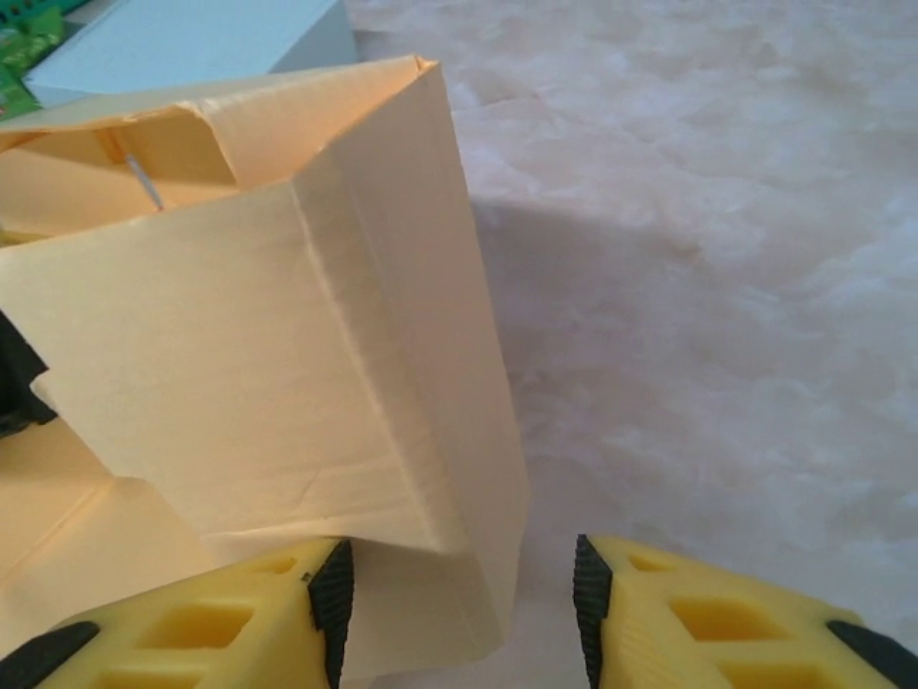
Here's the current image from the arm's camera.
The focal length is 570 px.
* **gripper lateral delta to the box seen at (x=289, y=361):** 0.023 metres to the left
